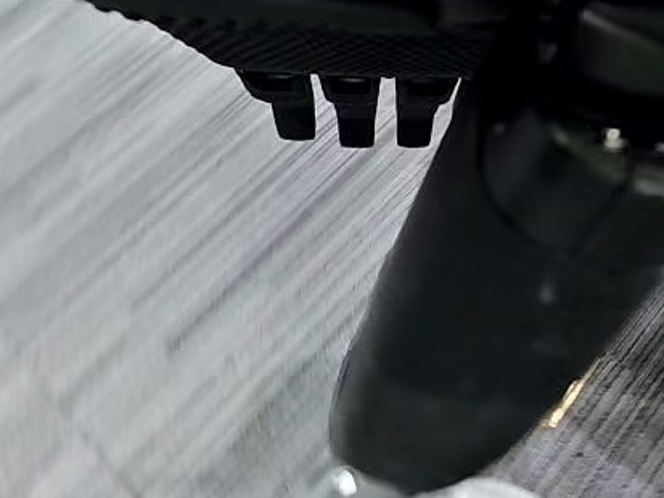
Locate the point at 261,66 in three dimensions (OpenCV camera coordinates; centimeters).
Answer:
(-1.0, -2.7, 7.3)

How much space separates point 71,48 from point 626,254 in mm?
873

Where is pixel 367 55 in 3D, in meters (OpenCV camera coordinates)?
(0.005, -0.027, 0.065)

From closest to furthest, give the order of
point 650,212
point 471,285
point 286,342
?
point 650,212 → point 471,285 → point 286,342

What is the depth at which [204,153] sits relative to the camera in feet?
2.257

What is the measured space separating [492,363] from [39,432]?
65.9 cm

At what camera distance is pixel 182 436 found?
590 millimetres

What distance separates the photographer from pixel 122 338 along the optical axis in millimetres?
629

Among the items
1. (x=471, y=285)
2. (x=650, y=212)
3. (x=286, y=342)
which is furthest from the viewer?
(x=286, y=342)

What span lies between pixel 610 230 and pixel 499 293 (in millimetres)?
21

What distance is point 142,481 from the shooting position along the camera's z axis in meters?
0.583

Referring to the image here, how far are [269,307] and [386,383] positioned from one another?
1.707ft

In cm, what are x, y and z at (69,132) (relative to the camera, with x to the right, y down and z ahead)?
(-35.7, -16.3, 72.3)

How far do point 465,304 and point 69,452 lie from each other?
64.3cm

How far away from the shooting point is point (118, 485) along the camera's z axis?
585mm

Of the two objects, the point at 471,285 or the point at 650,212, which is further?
the point at 471,285

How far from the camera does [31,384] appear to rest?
2.059ft

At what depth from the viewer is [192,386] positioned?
0.602 m

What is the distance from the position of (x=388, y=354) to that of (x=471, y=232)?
0.038 m

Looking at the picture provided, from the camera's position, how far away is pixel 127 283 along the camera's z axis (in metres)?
0.648

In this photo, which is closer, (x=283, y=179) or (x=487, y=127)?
(x=487, y=127)

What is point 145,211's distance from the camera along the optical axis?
0.673 meters

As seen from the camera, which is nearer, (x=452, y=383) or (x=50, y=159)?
(x=452, y=383)
